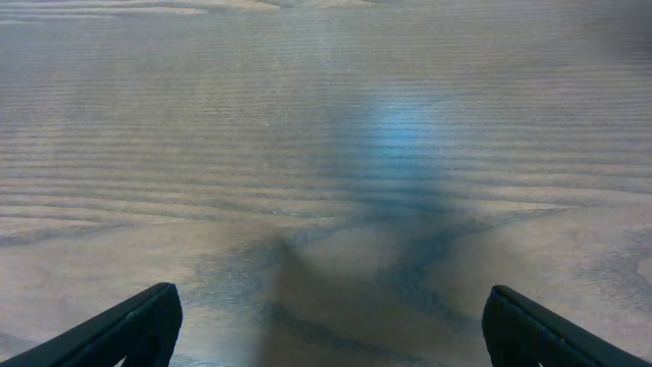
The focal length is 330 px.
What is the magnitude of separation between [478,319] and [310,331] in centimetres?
8.3

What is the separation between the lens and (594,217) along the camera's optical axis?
0.592 feet

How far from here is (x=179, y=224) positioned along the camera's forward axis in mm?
192

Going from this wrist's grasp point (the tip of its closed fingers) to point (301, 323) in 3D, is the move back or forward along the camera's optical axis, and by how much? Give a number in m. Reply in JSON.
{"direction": "forward", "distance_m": 0.071}

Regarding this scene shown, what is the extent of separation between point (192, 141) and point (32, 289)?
4.70 inches

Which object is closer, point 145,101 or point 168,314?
point 168,314

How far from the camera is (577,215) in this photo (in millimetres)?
181

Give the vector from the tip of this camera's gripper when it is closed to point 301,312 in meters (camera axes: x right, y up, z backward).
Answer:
(-0.013, -0.032, -0.073)

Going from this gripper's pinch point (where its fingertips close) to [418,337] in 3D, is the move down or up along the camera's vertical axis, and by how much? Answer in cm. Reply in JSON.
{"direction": "down", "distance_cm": 4.1}

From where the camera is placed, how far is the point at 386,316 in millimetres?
165

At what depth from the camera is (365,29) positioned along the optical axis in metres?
0.252

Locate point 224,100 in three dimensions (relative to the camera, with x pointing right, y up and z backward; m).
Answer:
(-0.072, 0.058, -0.230)

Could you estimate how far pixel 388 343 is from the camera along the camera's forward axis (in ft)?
0.525

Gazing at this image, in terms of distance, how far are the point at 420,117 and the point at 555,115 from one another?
0.282 feet

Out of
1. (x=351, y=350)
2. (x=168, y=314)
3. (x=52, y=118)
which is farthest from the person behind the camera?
(x=52, y=118)

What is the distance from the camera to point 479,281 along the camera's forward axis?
0.170m

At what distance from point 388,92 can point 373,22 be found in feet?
0.227

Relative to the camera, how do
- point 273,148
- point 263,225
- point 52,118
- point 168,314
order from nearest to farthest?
1. point 168,314
2. point 263,225
3. point 273,148
4. point 52,118

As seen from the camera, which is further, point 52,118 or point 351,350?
point 52,118

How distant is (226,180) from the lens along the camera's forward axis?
0.203 metres

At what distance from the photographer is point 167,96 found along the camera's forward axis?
0.234 meters

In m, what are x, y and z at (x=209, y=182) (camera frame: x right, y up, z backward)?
(-0.073, 0.001, -0.203)

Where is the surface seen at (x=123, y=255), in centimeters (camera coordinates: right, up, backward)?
(-11.7, -4.0, -18.7)

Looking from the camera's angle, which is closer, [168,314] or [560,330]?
[560,330]

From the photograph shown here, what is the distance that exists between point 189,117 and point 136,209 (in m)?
0.070

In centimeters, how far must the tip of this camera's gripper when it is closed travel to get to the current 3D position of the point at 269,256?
9.2
